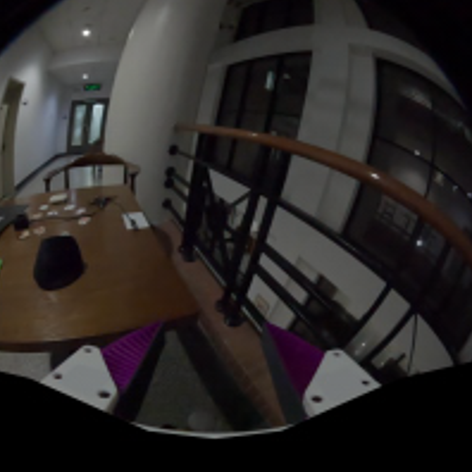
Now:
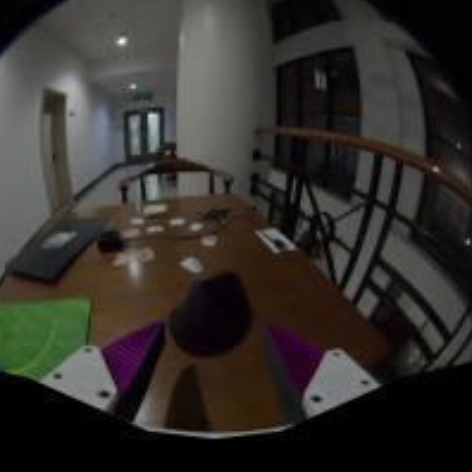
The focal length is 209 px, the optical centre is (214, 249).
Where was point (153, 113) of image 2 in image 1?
[99, 104]
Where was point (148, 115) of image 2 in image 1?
[94, 106]
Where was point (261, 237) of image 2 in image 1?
[123, 218]
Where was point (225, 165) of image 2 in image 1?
[140, 159]
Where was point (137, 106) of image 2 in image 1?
[84, 96]
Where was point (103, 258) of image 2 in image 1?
[15, 233]
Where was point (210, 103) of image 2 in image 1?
[137, 101]
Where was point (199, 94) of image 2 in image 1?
[129, 91]
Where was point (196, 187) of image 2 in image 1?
[117, 179]
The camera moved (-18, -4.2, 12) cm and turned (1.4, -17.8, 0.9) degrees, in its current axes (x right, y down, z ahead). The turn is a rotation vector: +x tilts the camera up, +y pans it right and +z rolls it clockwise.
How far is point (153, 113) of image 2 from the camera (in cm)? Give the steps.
Same point in image 1: (99, 104)
Lens distortion: too large to triangulate
Depth ≈ 536.3 cm
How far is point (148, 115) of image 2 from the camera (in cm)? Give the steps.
Same point in image 1: (94, 106)
Lens distortion: too large to triangulate
Depth ≈ 536.6 cm
